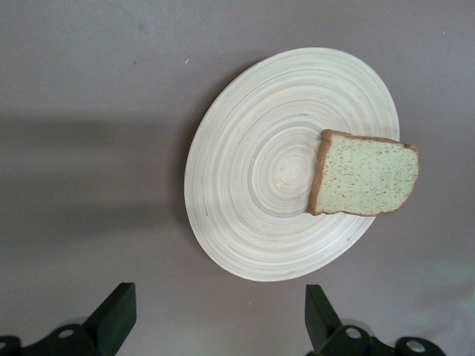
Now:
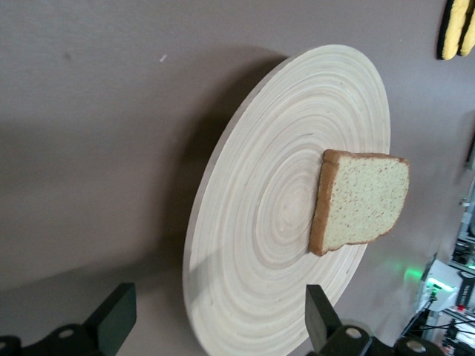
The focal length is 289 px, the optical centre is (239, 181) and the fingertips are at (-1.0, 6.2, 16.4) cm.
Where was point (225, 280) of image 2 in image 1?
[221, 206]
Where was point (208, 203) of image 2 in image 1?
[201, 147]
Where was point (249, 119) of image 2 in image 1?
[232, 97]
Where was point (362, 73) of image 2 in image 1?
[352, 68]
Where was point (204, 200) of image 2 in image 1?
[196, 143]
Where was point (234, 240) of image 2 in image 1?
[229, 180]
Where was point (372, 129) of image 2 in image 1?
[377, 116]
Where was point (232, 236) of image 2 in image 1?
[227, 177]
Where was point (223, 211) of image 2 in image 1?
[217, 156]
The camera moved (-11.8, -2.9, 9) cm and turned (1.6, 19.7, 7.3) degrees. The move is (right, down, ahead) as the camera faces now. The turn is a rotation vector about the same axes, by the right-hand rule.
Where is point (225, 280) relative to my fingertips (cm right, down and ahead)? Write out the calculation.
In image 1: (221, 206)
Lens distortion: small
Corrected for the turn = (221, 206) rotated by (-1.6, -19.7, -7.3) degrees = (119, 226)
Parallax in x = 119 − 225 = -106 px
Pixels from centre = 119 − 239 = -120 px
Depth = (focal length × move right − pixels from centre × move ahead) / parallax = (289 × (-11.8) − (-120) × 9) / (-106) = (-3410.2 − (-1080)) / (-106) = -2330.2 / (-106) = 22.0 cm
Right of the camera = (x − centre x) × depth / focal length = (225 − 239) × 22.0 / 289 = -1.1 cm
Down from the camera = (y − centre y) × depth / focal length = (280 − 181) × 22.0 / 289 = 7.5 cm
From the fingertips = (right, down, depth) − fingertips = (-1.1, 7.5, 22.0) − (-1.0, 6.2, 16.4) = (-0.1, 1.3, 5.6) cm
Between the fingers? no
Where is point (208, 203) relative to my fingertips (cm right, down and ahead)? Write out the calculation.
In image 1: (201, 147)
Lens distortion: small
Corrected for the turn = (201, 147) rotated by (-1.6, -19.7, -7.3) degrees = (87, 164)
Parallax in x = 87 − 208 = -121 px
Pixels from centre = 87 − 239 = -152 px
Depth = (focal length × move right − pixels from centre × move ahead) / parallax = (289 × (-11.8) − (-152) × 9) / (-121) = (-3410.2 − (-1368)) / (-121) = -2042.2 / (-121) = 16.9 cm
Right of the camera = (x − centre x) × depth / focal length = (208 − 239) × 16.9 / 289 = -1.8 cm
Down from the camera = (y − centre y) × depth / focal length = (203 − 181) × 16.9 / 289 = 1.3 cm
From the fingertips = (right, down, depth) − fingertips = (-1.8, 1.3, 16.9) − (-1.0, 6.2, 16.4) = (-0.8, -4.9, 0.5) cm
Between the fingers? no
